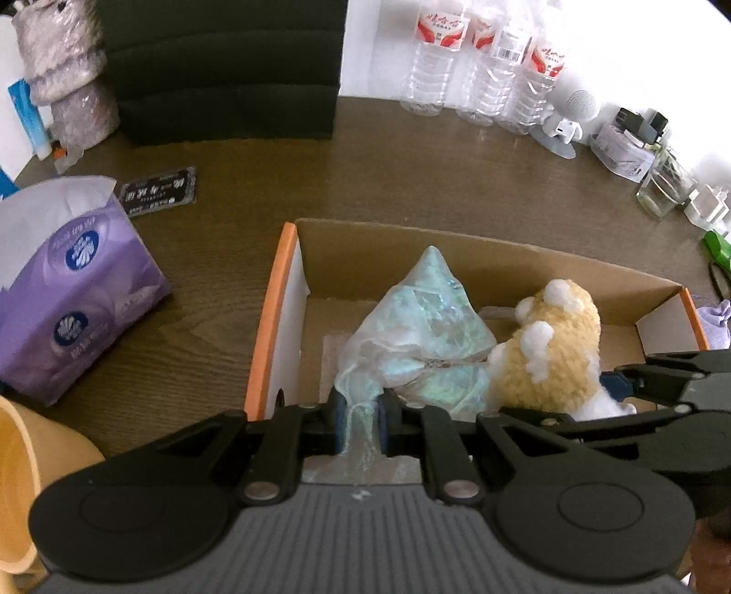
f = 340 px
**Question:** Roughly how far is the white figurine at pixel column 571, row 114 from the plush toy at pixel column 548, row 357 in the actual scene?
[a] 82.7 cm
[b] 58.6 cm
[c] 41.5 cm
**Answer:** c

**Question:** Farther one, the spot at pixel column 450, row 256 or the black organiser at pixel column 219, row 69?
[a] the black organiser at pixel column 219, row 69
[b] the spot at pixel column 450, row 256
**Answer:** a

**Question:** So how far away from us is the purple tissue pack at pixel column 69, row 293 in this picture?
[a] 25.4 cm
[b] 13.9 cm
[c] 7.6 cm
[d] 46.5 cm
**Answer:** b

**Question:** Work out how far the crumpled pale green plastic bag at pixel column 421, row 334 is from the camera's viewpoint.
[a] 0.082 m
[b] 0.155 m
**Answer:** b

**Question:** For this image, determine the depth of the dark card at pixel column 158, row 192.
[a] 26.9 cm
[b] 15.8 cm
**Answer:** a

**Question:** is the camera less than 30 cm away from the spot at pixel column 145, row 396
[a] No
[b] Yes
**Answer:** b

